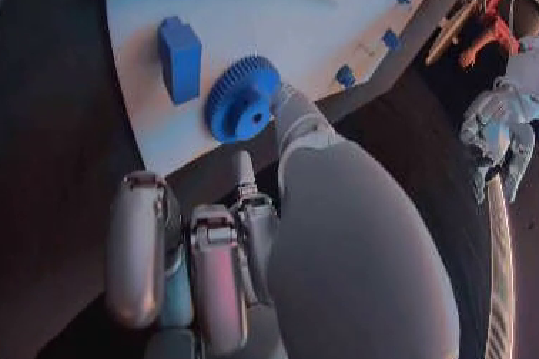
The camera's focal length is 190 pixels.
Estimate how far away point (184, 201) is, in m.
0.20
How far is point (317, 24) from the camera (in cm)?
13.5
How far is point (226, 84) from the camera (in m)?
0.11
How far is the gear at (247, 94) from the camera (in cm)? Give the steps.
Real size ≈ 5.8 cm
Opposite edges: (217, 140), (269, 62)
Apparent size = sqrt((269 - 217)^2 + (140 - 62)^2) = 94 px
Depth = focal length * real size / apparent size = 190 * 5.8 / 94 = 11.7 cm
